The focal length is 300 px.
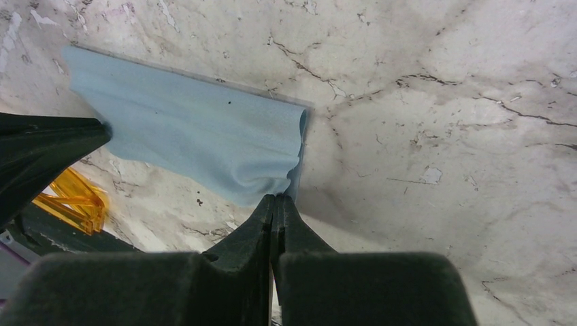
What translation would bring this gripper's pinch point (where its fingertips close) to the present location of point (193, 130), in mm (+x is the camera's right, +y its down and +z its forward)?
(-43, -36, 2)

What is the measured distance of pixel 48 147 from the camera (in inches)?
5.76

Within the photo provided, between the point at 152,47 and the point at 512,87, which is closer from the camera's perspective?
the point at 512,87

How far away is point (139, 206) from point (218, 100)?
12.7 centimetres

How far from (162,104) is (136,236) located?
144 mm

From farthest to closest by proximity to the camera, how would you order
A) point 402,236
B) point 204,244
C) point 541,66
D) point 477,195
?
1. point 204,244
2. point 402,236
3. point 477,195
4. point 541,66

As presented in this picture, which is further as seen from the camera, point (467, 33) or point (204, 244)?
point (204, 244)

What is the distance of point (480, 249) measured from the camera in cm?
12.3

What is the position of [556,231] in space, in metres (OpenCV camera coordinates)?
(0.097, 0.025, 0.107)

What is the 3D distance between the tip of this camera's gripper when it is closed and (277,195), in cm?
0.4

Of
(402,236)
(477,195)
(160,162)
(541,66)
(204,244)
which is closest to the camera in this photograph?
(541,66)

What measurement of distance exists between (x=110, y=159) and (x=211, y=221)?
83 millimetres

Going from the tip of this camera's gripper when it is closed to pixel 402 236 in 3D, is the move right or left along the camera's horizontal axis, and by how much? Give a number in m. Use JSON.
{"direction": "right", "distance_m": 0.058}

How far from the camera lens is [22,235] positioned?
34.9cm

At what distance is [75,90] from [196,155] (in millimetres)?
84

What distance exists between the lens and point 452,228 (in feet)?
0.404

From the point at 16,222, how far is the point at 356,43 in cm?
41.3

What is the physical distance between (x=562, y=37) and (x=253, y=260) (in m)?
0.102

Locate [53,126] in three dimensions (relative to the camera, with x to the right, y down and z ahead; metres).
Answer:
(-0.123, -0.020, 0.151)

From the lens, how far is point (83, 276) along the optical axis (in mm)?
32

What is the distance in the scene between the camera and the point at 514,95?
0.091m

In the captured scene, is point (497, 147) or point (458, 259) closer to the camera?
point (497, 147)

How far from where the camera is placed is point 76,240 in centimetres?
30.3

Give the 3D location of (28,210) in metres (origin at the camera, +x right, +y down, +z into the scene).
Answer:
(-0.280, 0.048, 0.311)

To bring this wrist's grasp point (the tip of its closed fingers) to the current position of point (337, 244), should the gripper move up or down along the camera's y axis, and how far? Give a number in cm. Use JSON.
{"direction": "down", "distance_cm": 2.4}

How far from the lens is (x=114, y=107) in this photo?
0.536 ft

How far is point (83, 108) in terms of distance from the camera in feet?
0.598
